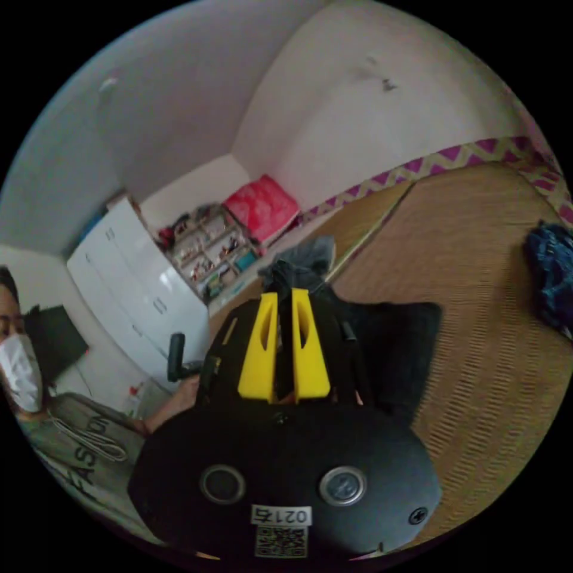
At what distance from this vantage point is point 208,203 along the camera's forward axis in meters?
2.870

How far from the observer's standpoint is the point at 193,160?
2421 mm

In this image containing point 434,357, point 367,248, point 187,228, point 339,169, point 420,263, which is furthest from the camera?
point 187,228

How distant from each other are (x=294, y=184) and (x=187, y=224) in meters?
2.111

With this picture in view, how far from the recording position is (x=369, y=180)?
1.705 meters

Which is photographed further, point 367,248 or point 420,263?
point 367,248

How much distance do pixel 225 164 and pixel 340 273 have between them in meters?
3.872

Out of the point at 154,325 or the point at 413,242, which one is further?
the point at 154,325

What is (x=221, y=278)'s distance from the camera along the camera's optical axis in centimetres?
301.5

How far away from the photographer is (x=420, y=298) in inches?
14.32

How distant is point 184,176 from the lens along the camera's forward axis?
266.4cm

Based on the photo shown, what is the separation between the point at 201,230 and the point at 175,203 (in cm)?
82.9

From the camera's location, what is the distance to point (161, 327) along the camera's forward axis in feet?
6.779

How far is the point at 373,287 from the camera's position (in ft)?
1.709

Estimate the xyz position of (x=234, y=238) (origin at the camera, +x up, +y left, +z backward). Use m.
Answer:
(1.035, 1.057, -3.088)

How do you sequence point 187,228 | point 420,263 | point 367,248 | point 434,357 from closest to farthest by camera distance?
point 434,357 < point 420,263 < point 367,248 < point 187,228

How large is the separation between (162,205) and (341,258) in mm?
3574

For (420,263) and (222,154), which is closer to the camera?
(420,263)

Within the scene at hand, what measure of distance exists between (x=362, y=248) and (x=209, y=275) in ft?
9.352

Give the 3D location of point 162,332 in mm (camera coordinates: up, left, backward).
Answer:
(-589, 1868, -2066)

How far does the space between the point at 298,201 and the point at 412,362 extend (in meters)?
3.222

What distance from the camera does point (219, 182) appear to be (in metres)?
2.936

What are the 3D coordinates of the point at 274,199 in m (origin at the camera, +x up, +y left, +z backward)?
(1.722, 0.264, -2.895)
